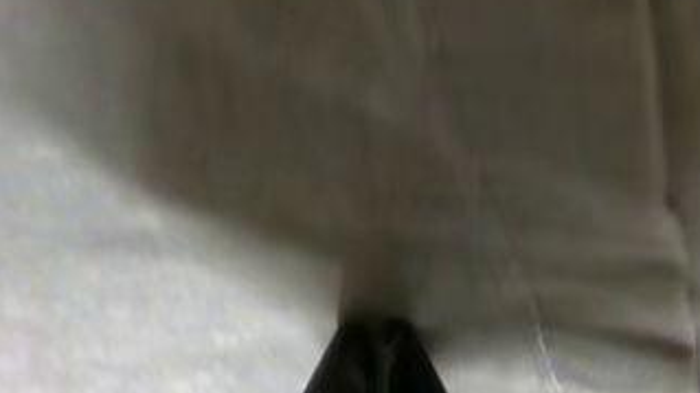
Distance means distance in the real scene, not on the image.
Query: Judging from the image, how far is the spot at (547, 385) from the spot at (1, 297)? Answer in a sentence.
Result: They're about 0.077 metres apart.
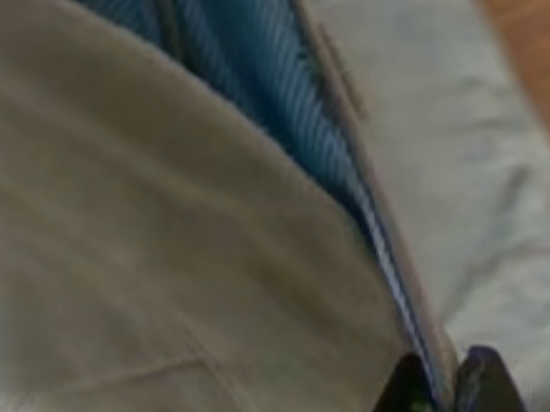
Query: Judging from the image, how far is the spot at (104, 355) from the spot at (116, 139)? Answer in a sentence.
Result: They're about 0.053 metres apart.
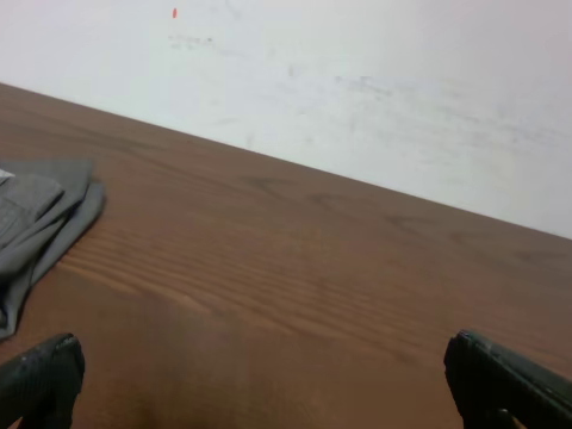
Query: Judging from the image, how far is the spot at (368, 99) from the spot at (79, 200)? Answer in a sentence.
Result: They're about 0.408 metres apart.
